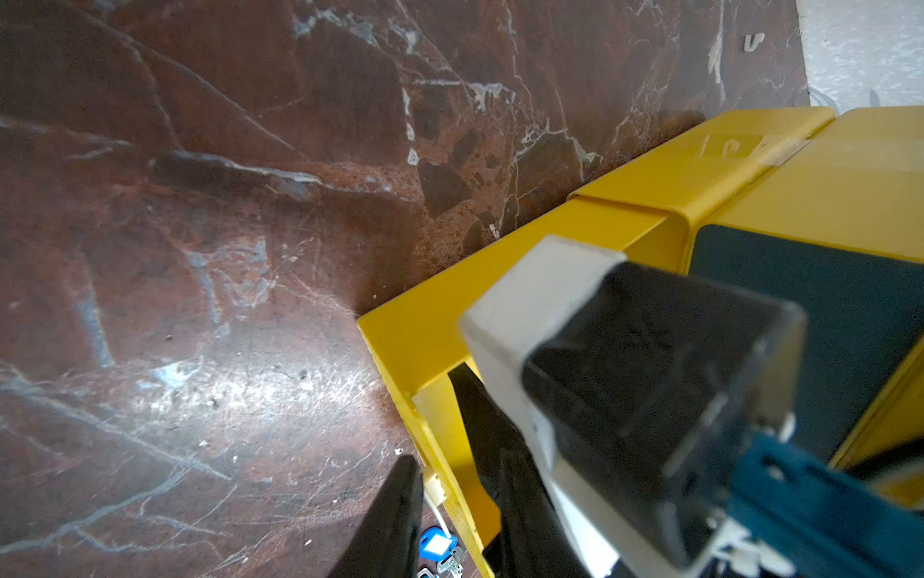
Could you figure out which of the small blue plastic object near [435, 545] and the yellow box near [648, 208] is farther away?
the small blue plastic object
